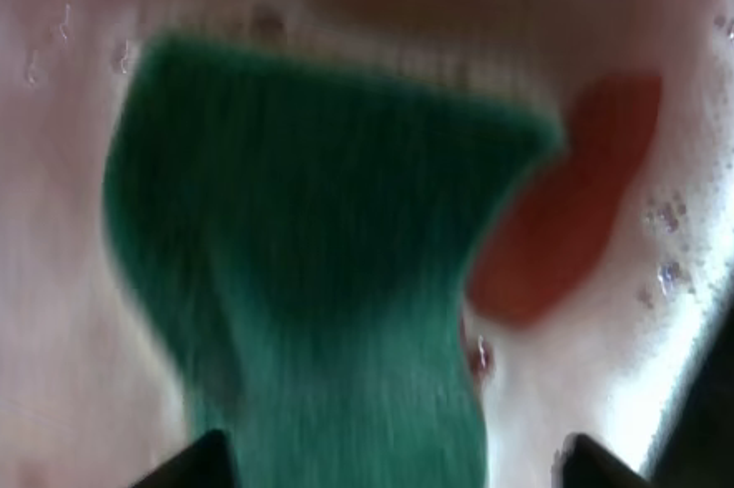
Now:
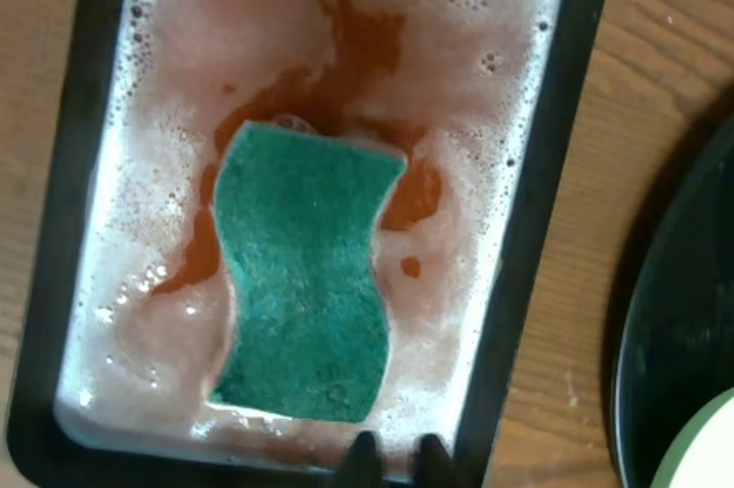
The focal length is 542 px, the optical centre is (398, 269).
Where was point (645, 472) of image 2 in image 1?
out of view
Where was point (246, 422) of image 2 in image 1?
out of view
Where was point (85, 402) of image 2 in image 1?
out of view
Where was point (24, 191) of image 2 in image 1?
out of view
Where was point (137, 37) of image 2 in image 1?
out of view
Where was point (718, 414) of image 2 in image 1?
out of view
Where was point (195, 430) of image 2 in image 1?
out of view
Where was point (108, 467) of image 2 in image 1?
out of view
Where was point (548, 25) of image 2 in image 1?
out of view
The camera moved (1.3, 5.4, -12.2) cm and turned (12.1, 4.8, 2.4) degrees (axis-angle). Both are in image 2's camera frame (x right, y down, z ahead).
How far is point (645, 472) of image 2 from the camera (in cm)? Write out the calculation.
Same point in image 1: out of view, so can't triangulate
Estimated depth ≈ 29.0 cm
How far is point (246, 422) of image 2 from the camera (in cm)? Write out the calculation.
Same point in image 1: out of view, so can't triangulate
Estimated depth ≈ 23.8 cm
